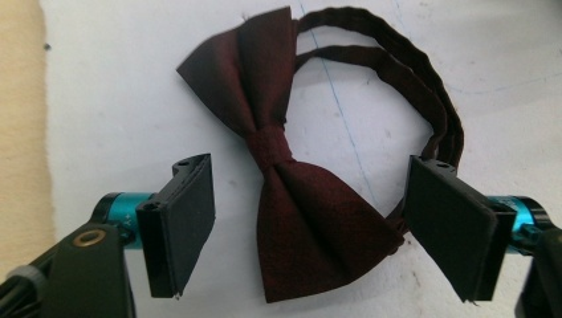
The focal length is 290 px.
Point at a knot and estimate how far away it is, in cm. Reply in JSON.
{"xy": [265, 142], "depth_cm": 10.2}
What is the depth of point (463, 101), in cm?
15.3
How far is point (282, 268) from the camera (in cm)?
9.6
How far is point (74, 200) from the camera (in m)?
0.12
